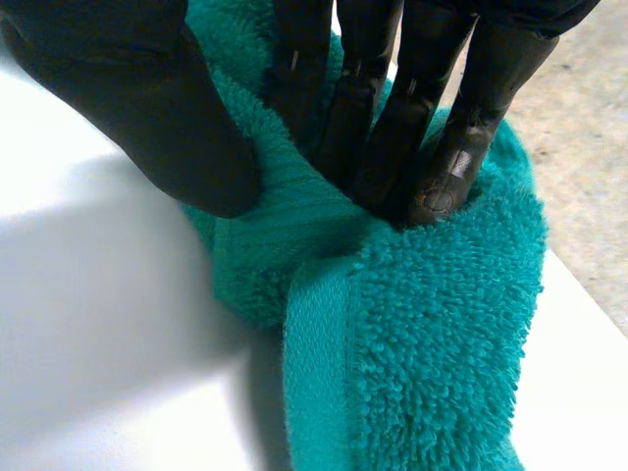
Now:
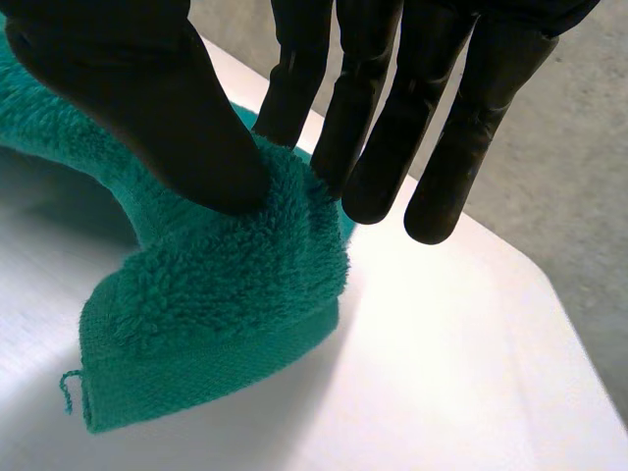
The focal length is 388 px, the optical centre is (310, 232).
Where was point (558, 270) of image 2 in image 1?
out of view
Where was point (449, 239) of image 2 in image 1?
[626, 380]
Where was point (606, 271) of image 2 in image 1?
out of view
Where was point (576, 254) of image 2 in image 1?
out of view
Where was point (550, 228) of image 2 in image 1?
out of view
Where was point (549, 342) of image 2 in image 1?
out of view
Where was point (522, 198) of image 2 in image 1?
out of view
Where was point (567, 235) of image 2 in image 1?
out of view
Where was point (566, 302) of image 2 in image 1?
out of view
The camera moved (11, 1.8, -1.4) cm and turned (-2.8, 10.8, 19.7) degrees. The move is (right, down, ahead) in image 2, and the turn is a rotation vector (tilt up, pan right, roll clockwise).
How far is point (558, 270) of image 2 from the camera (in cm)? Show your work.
Match in image 1: out of view, so can't triangulate
Depth by eye ≈ 64.2 cm
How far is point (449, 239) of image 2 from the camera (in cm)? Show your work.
Match in image 1: (626, 380)
Lens distortion: small
With the camera's turn undone = (626, 380) rotated by (2.8, -10.8, -19.7) degrees = (541, 254)
Disparity in x = 541 - 449 = 92 px
Pixels from centre = 541 - 310 = 231 px
Depth = (focal length * move right - pixels from centre * move ahead) / disparity = (388 * 11 - 231 * (-1.4)) / 92 = (4268 - (-323.4)) / 92 = 4591.4 / 92 = 49.9 cm
